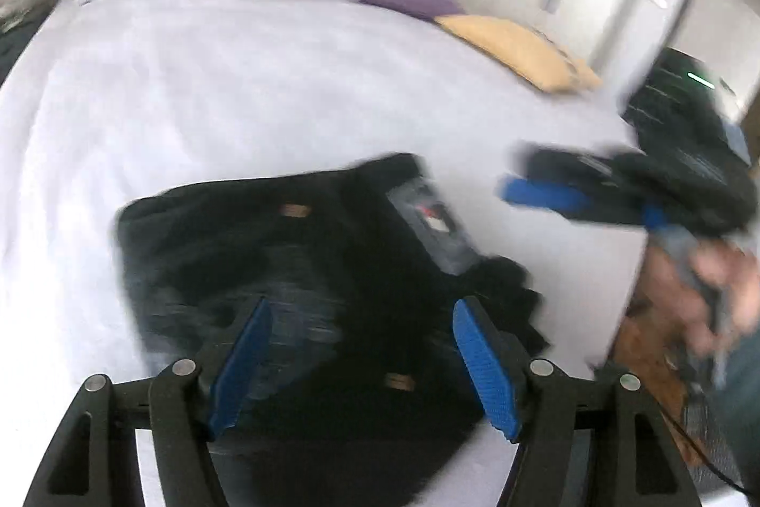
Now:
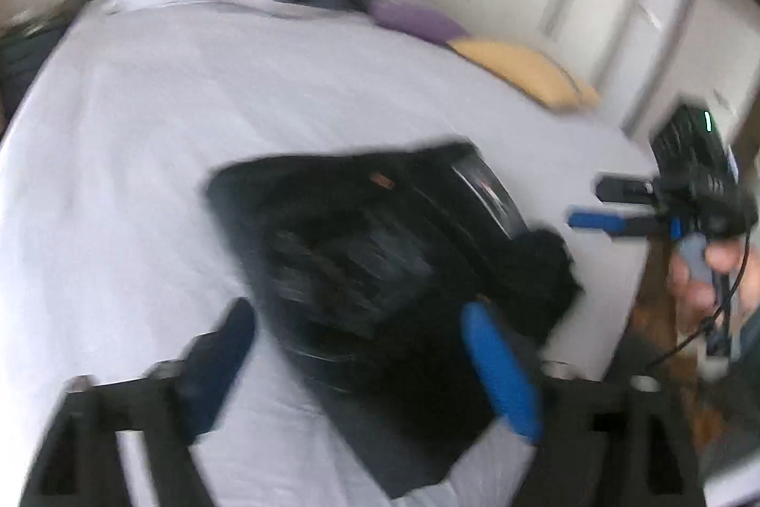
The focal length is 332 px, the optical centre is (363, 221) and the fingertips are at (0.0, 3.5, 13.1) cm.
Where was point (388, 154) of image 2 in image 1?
[316, 174]
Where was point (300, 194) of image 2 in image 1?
[192, 234]
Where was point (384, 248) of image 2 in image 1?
[282, 297]
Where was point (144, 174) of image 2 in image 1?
[74, 210]
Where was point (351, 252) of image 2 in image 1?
[239, 306]
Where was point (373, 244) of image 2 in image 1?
[270, 293]
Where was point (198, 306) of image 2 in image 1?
[109, 365]
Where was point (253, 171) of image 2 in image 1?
[153, 210]
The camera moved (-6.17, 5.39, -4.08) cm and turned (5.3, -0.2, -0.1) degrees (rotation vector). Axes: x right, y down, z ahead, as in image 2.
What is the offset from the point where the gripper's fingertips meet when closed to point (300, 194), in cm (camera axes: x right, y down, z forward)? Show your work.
In image 1: (192, 234)
Lens distortion: too large to triangulate
Depth: about 23.0 cm
Right of the camera = (x - centre x) * depth / focal length = (300 - 363) * 23.0 / 332 = -4.4 cm
Down from the camera = (y - centre y) * depth / focal length = (194 - 221) * 23.0 / 332 = -1.9 cm
From the fingertips = (right, down, depth) - fingertips = (-4.4, -1.9, 23.0) - (0.0, 3.5, 13.1) = (-4.4, -5.4, 9.9) cm
Is that point where the fingertips would close? no
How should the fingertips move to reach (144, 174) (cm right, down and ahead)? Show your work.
In image 1: (74, 210)
Lens distortion: too large to triangulate
Depth: about 26.3 cm
Right of the camera: about -20.9 cm
Down from the camera: about -4.4 cm
From the fingertips = (right, down, depth) - fingertips = (-20.9, -4.4, 26.3) - (0.0, 3.5, 13.1) = (-20.9, -7.9, 13.2) cm
Is that point where the fingertips would close? no
